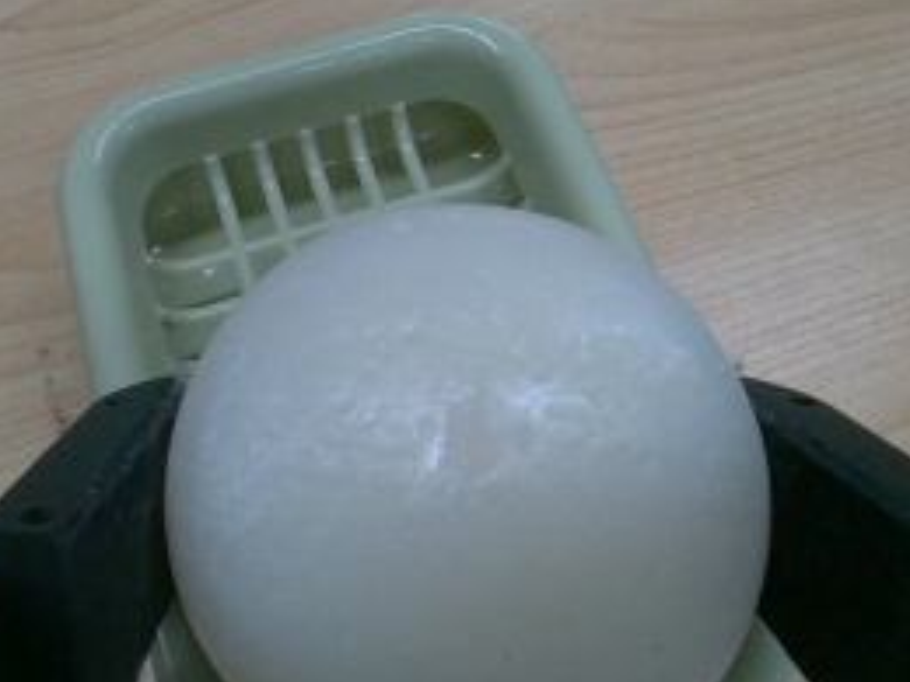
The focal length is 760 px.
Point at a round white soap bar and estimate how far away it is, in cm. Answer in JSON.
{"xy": [467, 491], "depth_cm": 6.7}
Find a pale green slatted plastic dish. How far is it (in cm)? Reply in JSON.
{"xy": [411, 110], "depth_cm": 13.7}
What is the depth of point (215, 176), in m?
0.14
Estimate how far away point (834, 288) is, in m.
0.15
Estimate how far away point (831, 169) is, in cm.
15.6
